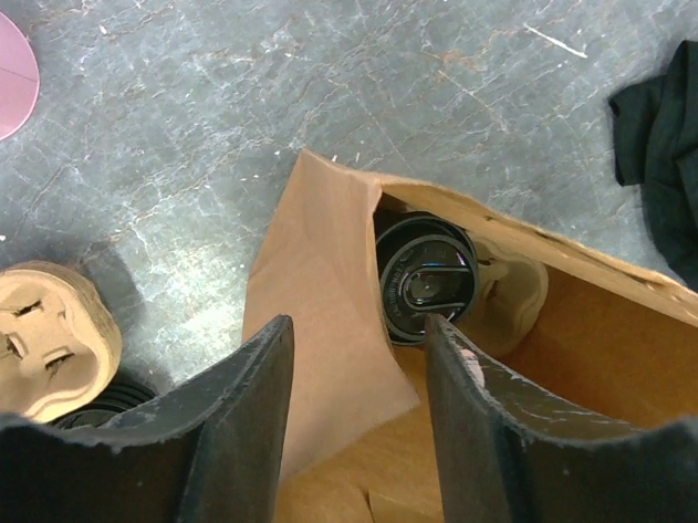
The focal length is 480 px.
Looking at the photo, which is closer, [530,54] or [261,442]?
[261,442]

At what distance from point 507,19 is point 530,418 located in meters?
0.431

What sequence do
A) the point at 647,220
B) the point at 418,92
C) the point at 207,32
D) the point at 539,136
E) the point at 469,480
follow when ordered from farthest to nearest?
the point at 647,220
the point at 539,136
the point at 418,92
the point at 207,32
the point at 469,480

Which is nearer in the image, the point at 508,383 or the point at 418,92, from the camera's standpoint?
the point at 508,383

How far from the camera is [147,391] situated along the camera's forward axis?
1.316ft

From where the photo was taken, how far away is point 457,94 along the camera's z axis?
418 mm

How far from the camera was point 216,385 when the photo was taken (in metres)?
0.090

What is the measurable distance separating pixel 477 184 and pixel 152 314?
0.309m

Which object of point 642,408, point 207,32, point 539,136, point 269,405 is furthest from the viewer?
point 539,136

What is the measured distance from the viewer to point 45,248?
1.267 ft

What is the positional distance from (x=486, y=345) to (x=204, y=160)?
293mm

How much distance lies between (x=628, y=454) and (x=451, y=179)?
408 millimetres

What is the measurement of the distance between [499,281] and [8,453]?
436mm

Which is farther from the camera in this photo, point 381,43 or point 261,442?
point 381,43

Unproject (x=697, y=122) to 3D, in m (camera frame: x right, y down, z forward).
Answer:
(0.321, -0.128, 0.426)

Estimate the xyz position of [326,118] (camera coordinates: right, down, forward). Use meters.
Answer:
(-0.018, -0.120, 0.404)

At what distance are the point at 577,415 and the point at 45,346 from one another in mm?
404

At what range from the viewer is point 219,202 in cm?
40.2

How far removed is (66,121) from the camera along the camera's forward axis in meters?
0.371

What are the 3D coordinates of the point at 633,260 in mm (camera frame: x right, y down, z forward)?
(293, -1, 481)

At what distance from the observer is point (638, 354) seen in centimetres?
30.2

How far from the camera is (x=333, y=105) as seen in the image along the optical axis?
40.2 cm

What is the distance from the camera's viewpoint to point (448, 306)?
1.080 feet
